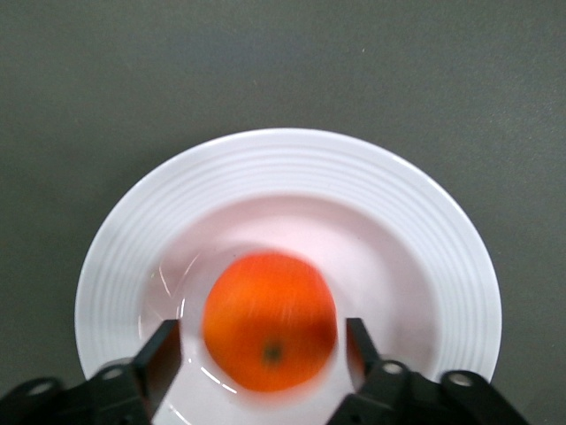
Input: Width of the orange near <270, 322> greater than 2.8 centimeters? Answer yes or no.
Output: Yes
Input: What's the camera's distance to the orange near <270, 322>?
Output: About 14.5 centimeters
